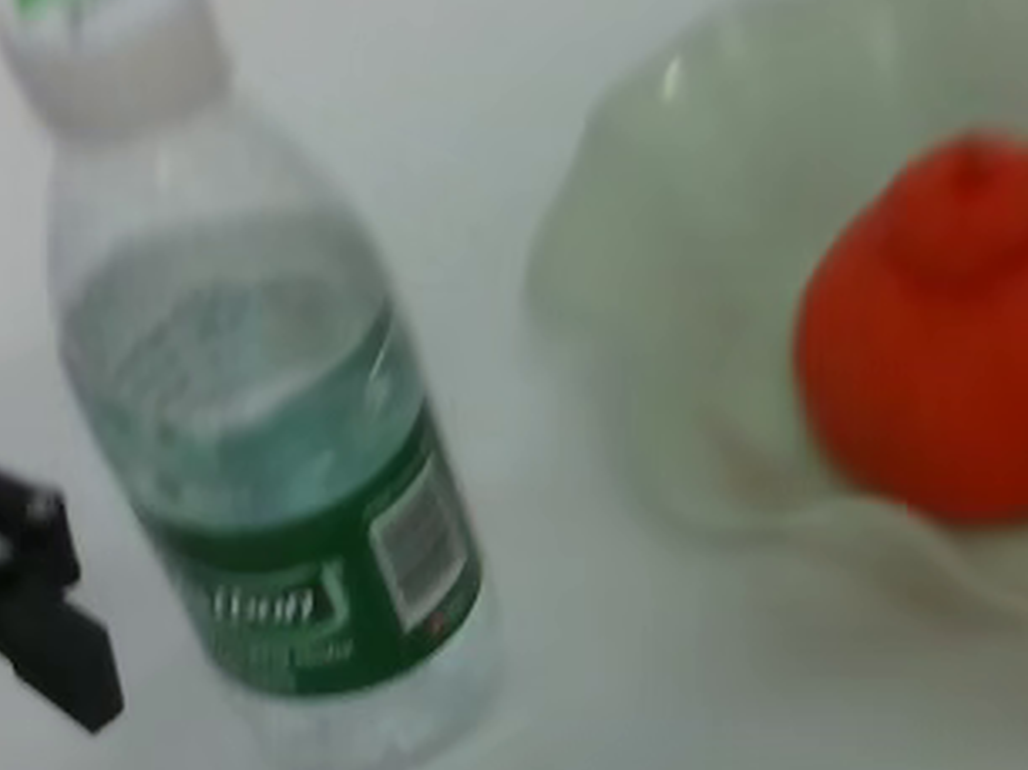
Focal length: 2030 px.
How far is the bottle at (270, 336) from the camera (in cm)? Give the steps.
Actual span ≈ 5.8 cm
Edge pixels: (88, 428), (392, 276)
Apparent span = √((392 - 88)² + (428 - 276)²) = 340 px
Distance = focal length × actual span / apparent span = 2030 × 5.8 / 340 = 34.6 cm
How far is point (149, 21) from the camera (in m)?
0.308
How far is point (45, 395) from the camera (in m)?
0.511
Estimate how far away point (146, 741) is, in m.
0.428
